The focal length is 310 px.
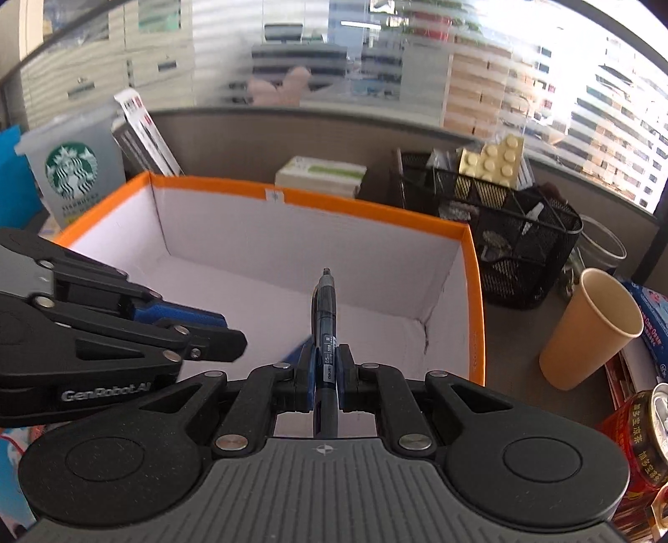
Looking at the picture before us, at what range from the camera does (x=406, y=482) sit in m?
0.04

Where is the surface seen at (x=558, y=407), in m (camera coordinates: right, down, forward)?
(0.208, 0.114, 0.197)

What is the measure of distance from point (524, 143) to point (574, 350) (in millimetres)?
225

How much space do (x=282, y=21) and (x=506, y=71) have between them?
10.03 inches

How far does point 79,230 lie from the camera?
0.640 feet

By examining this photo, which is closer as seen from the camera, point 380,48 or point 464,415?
point 464,415

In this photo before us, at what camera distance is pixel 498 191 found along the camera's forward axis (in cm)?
28.2

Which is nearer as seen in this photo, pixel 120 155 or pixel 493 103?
pixel 493 103

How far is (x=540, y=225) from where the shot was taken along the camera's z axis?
8.79 inches

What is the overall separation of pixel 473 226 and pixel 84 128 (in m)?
0.42

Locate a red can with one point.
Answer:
[643, 426]

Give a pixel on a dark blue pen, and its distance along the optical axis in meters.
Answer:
(325, 309), 0.151 meters

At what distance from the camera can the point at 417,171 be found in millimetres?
283

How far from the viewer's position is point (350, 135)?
0.33m

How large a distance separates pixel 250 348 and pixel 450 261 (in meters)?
0.17

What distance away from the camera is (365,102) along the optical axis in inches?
12.21

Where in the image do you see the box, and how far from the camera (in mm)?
(354, 205), 214 mm

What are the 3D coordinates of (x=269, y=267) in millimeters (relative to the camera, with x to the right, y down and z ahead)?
(-47, -10, 279)

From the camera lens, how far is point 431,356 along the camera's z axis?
0.706 ft

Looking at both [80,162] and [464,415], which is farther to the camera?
[80,162]
